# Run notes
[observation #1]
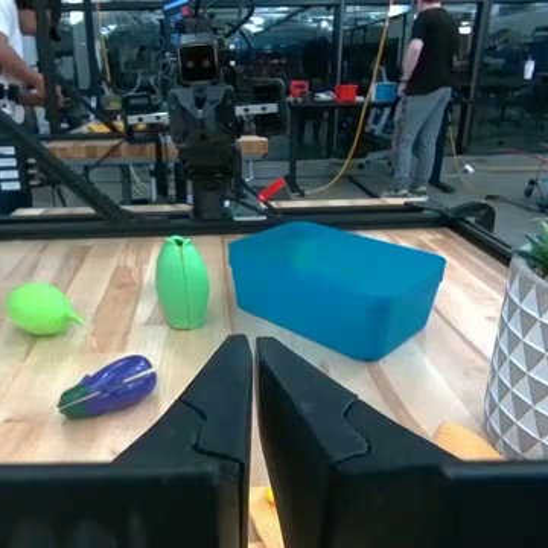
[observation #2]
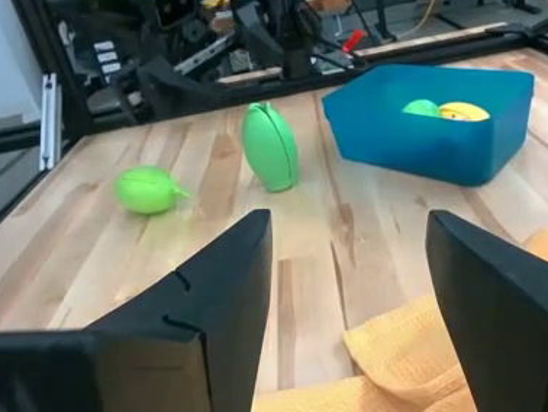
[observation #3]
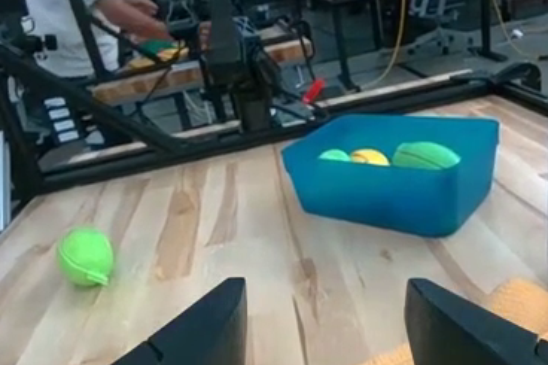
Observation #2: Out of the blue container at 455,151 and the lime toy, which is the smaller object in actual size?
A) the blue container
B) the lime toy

B)

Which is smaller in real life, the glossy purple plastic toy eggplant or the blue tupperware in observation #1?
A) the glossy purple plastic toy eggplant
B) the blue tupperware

A)

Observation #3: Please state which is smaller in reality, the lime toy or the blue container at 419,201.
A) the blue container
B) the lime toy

B)

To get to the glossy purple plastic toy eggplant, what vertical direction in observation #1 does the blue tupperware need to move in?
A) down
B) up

A)

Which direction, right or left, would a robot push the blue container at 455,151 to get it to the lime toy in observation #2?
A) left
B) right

A)

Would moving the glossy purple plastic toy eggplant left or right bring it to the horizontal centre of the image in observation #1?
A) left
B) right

B)

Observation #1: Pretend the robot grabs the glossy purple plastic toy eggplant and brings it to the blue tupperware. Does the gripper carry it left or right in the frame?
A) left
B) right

B)

